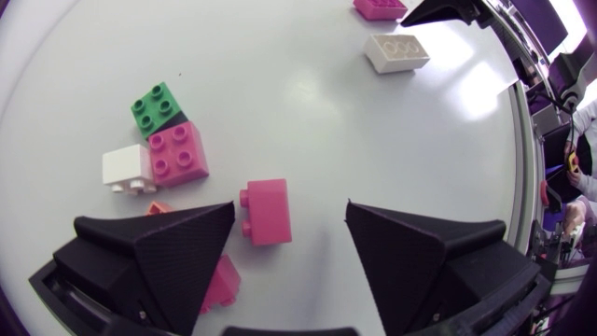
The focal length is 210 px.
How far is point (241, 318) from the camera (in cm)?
10.5
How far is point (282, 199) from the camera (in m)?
0.101
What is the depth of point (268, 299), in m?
0.111
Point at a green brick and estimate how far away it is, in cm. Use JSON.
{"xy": [159, 115], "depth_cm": 11.8}
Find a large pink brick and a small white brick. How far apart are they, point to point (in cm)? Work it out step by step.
Large pink brick: pixel (264, 196), depth: about 10.0 cm
Small white brick: pixel (127, 176), depth: about 9.3 cm
Offset across the image: about 7.9 cm
Depth offset = 10.0 - 9.3 = 0.7 cm
Distance = sqrt(offset across the image^2 + depth offset^2) = sqrt(7.9^2 + 0.7^2) = 7.9 cm
